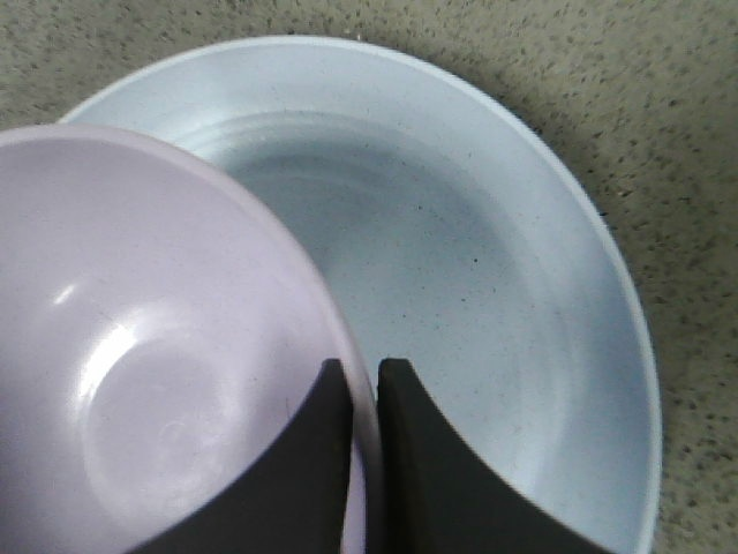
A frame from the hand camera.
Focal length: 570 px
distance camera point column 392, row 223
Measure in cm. 19.3 centimeters
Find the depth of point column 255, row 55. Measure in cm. 19.9 centimeters
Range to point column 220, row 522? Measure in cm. 6.3 centimeters
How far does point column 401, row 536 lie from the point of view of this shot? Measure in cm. 7.3 centimeters
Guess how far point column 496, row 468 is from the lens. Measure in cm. 16.8 centimeters
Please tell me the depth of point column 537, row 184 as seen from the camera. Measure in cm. 17.2 centimeters
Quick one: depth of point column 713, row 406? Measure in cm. 17.0 centimeters
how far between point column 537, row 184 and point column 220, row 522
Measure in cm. 13.8 centimeters
